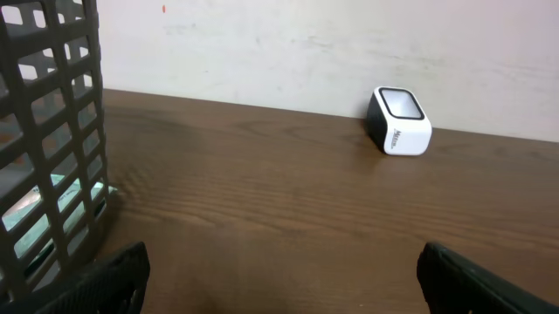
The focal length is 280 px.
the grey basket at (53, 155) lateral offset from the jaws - 13.8 cm to the left
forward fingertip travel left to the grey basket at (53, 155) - 8.3 cm
